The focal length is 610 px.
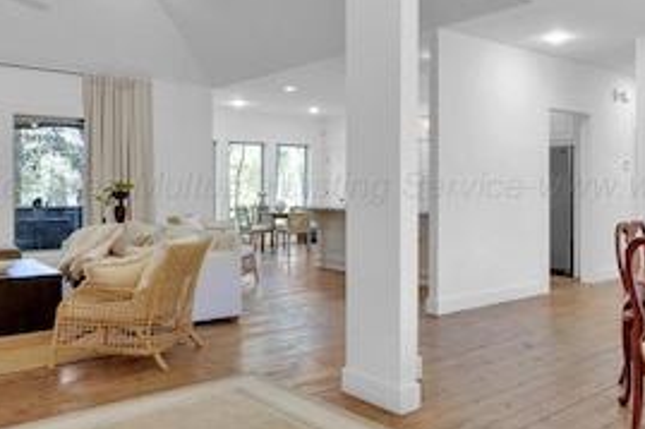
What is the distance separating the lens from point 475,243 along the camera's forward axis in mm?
5706

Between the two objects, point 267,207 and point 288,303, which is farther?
point 267,207

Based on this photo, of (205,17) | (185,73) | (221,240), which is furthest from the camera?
(185,73)

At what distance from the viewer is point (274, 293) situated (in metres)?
6.75

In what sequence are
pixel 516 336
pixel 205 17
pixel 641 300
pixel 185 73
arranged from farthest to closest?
1. pixel 185 73
2. pixel 205 17
3. pixel 516 336
4. pixel 641 300

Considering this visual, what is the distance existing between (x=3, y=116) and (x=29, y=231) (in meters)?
1.48

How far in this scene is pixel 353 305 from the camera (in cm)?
347

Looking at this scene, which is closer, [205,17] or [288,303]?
[288,303]

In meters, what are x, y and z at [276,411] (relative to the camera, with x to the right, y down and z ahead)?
(-0.20, 1.00, 3.25)

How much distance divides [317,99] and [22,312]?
6597 mm

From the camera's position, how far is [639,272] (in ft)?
8.84

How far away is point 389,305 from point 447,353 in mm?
1205

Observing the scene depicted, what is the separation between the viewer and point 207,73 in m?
8.87

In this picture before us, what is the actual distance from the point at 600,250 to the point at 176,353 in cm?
519

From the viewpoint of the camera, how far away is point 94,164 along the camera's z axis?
335 inches

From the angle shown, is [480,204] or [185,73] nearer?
[480,204]

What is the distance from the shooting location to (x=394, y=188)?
3175mm

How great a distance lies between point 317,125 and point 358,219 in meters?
10.1

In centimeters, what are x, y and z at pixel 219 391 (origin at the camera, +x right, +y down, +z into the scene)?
(-54, 99, 361)

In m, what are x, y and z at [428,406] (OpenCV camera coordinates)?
(0.58, 1.01, 3.24)

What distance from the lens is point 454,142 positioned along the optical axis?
5.56 m

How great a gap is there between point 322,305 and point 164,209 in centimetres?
393

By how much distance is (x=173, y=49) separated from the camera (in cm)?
828
